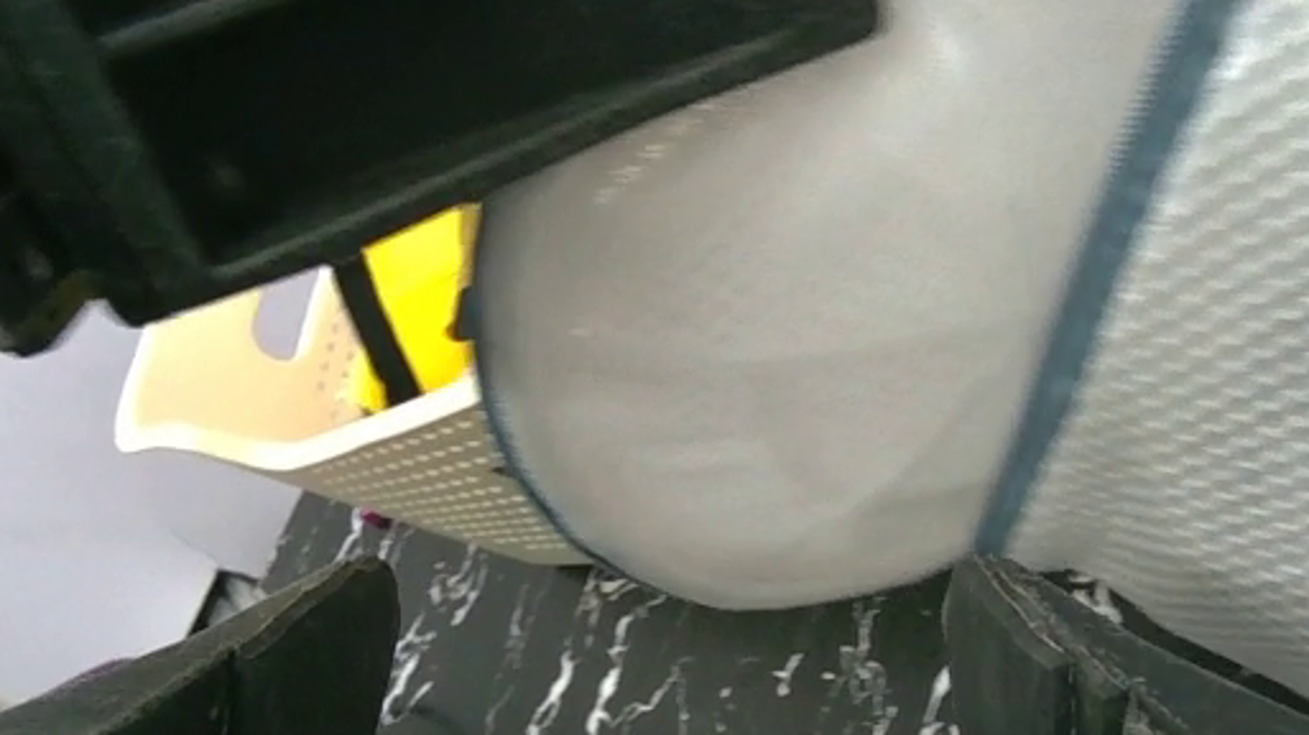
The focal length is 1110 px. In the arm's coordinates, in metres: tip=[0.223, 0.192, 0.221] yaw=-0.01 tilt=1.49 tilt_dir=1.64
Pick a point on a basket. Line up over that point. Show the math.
Basket: at (228, 401)
Spot straight below the gripper: (667, 578)
Offset right in the picture: about -0.310 m
Offset up in the picture: about 0.208 m
Picture right, in the arm's axes = (cos(yaw), sin(yaw)) = (cos(-0.01), sin(-0.01)) = (1.000, -0.010)
Picture up, in the arm's axes = (-sin(yaw), cos(yaw)) = (0.010, 1.000)
Move = offset right * picture right + offset up * picture up = -0.310 * (1.000, -0.010) + 0.208 * (0.010, 1.000) = (-0.308, 0.211) m
Target = tip + move = (0.223, 0.192) + (-0.308, 0.211) = (-0.085, 0.403) m
Distance to move = sqrt((-0.308)^2 + 0.211^2) = 0.373 m
Lined up before the move (within 0.02 m)? 0.373 >= 0.02, so no
